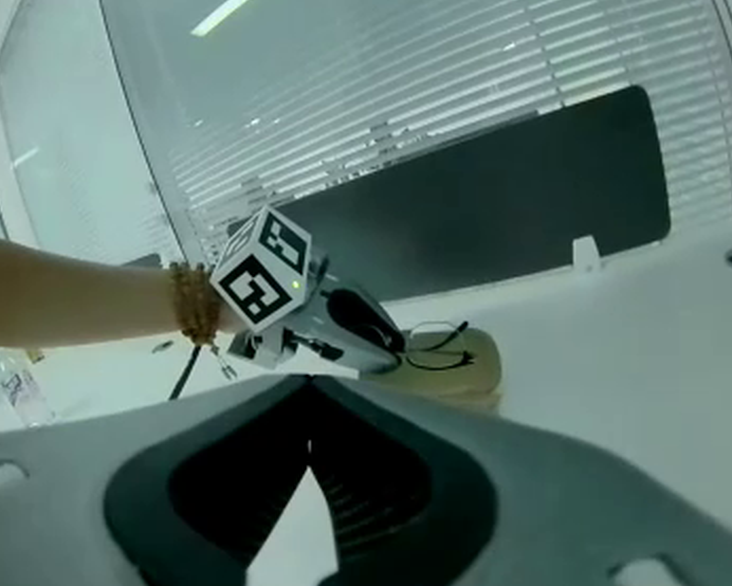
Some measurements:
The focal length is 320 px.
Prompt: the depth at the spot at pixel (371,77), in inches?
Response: 17.9 in

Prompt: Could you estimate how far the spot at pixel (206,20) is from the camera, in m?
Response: 0.448 m

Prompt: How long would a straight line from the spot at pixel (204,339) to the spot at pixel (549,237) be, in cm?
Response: 50.0 cm

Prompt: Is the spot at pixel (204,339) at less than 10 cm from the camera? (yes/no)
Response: No

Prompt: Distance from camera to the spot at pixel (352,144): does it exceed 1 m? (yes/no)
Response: No

